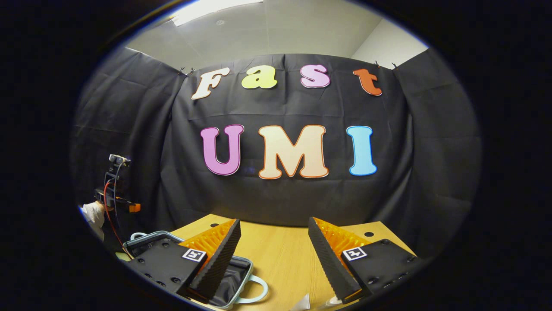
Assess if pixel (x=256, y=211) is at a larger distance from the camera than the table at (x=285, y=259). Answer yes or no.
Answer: yes
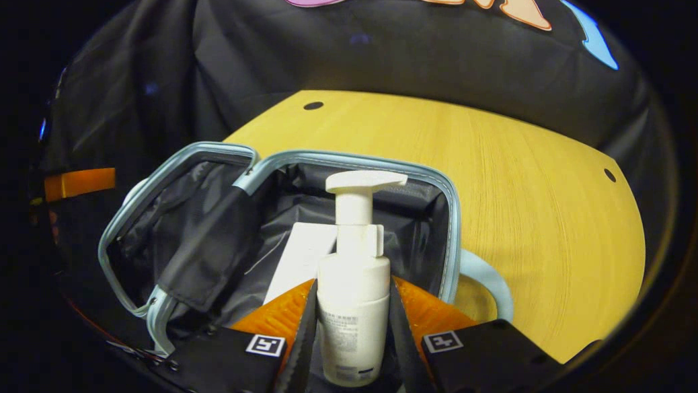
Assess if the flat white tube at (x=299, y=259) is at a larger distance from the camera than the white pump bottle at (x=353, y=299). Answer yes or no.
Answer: yes
